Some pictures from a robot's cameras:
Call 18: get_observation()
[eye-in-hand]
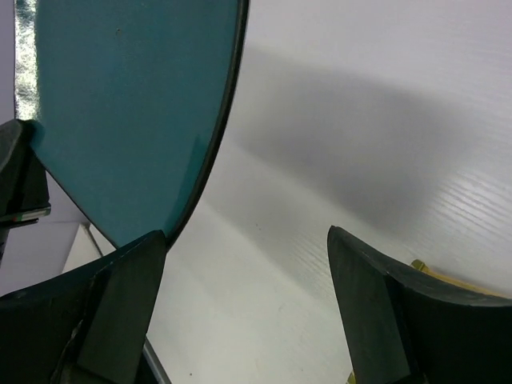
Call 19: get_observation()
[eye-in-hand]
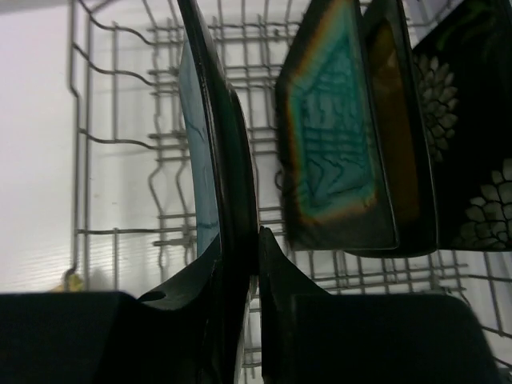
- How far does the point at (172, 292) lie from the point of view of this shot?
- 76 millimeters
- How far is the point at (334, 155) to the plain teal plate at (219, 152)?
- 186 millimeters
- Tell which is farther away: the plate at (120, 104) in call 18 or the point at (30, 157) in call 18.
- the point at (30, 157) in call 18
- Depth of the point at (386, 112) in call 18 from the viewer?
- 261 millimeters
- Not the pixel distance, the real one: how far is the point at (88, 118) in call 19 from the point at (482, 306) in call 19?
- 530 millimeters
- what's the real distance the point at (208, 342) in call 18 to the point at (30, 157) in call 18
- 258 millimeters
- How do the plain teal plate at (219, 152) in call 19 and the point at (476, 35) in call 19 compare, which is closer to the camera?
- the plain teal plate at (219, 152) in call 19
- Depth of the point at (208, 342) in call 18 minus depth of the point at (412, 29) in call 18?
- 100 millimeters
